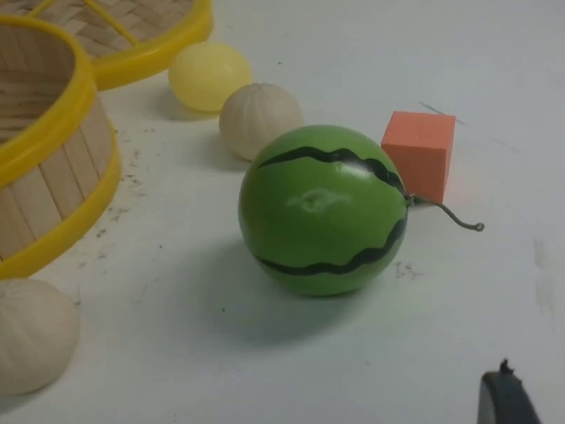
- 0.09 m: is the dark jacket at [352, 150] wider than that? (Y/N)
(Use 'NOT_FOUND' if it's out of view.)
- NOT_FOUND
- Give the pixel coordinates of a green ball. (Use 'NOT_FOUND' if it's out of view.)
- [322, 210]
